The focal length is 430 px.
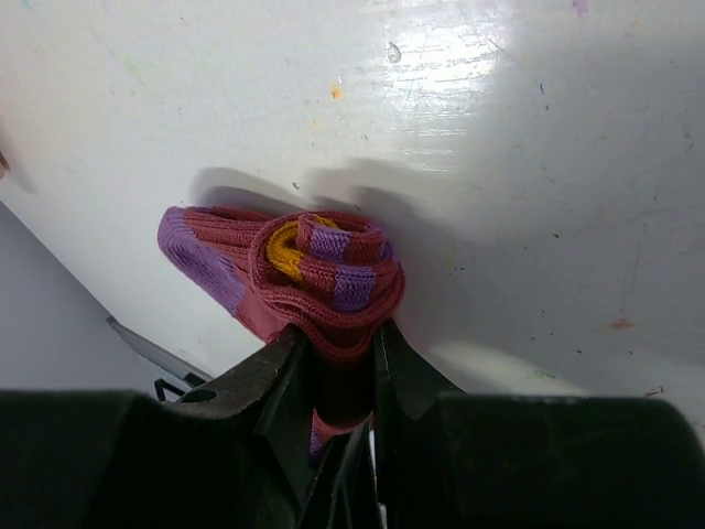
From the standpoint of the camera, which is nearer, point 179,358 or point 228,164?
point 228,164

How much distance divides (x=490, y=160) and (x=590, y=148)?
0.069 ft

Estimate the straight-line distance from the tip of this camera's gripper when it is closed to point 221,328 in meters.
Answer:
0.203

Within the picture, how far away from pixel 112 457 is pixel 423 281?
117 mm

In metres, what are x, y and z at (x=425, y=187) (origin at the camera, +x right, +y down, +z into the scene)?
(0.017, -0.020, 0.115)

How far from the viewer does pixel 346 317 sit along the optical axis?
4.78 inches

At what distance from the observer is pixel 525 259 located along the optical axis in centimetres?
11.2

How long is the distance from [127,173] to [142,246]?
0.084 meters

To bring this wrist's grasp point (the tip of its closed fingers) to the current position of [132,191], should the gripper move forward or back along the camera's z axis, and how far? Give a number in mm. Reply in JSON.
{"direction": "forward", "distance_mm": 85}

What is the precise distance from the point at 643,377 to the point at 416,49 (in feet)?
0.341

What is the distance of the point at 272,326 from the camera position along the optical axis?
0.161 m

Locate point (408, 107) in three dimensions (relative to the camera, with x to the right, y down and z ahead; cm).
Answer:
(1.1, -3.6, 10.1)

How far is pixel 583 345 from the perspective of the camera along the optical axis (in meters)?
0.122

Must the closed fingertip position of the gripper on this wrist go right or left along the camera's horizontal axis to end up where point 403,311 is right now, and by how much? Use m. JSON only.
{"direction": "right", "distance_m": 0.021}

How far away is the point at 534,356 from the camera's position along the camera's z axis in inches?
5.40

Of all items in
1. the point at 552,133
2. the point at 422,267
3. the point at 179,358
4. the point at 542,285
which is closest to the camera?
the point at 552,133

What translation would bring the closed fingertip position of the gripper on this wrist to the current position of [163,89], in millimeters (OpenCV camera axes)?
(-64, -79, 2)

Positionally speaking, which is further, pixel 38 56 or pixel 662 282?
pixel 38 56

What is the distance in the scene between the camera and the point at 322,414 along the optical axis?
0.131m

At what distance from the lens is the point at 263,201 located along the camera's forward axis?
0.165m

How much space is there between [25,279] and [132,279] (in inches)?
10.84

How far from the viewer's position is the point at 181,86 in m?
0.144

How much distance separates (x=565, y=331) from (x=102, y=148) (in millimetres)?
224

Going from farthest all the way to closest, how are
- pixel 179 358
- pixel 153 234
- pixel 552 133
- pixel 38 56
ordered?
pixel 179 358, pixel 153 234, pixel 38 56, pixel 552 133

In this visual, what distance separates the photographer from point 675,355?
10.6 cm

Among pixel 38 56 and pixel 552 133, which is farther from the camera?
pixel 38 56

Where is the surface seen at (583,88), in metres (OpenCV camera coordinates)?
(0.040, -0.031, 0.077)
